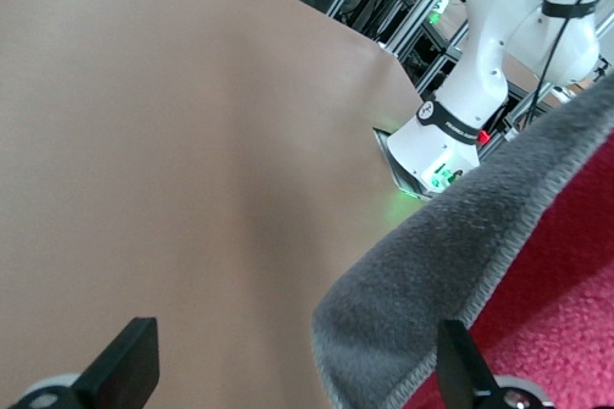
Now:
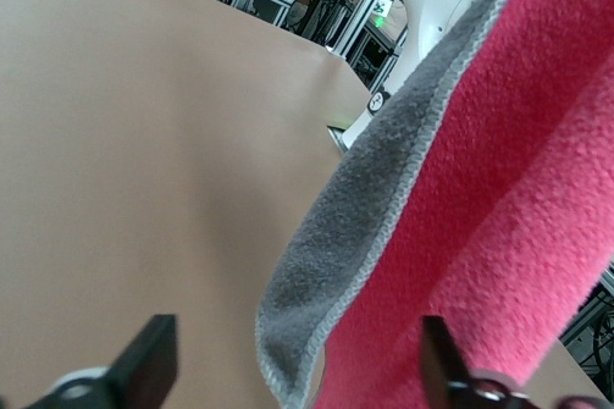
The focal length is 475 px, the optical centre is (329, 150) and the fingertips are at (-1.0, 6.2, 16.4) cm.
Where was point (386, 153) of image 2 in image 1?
[466, 236]
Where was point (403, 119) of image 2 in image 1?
[487, 213]
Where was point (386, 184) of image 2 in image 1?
[466, 267]
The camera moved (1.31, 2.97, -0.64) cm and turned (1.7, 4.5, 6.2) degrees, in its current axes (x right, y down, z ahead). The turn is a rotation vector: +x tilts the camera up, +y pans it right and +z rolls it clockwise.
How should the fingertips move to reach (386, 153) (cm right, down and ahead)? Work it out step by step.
Match in image 1: (466, 236)
Lens distortion: small
Corrected for the turn = (466, 236) rotated by (-1.7, -4.5, -6.2) degrees = (436, 236)
Disparity in y = 236 - 153 = 83 px
Pixels from centre = 236 - 150 = 86 px
Depth = (focal length · move down - pixels from centre · move ahead) / disparity = (475 · 2.97 - 86 · (-0.64)) / 83 = (1410.75 - (-55.04)) / 83 = 1465.79 / 83 = 17.7 cm
Right of the camera = (x - centre x) · depth / focal length = (386 - 329) · 17.7 / 475 = 2.1 cm
Down from the camera = (y - centre y) · depth / focal length = (153 - 150) · 17.7 / 475 = 0.1 cm
From the fingertips = (right, down, depth) - fingertips = (2.1, 0.1, 17.7) - (-1.0, 6.2, 16.4) = (3.1, -6.1, 1.3) cm
Between the fingers? no
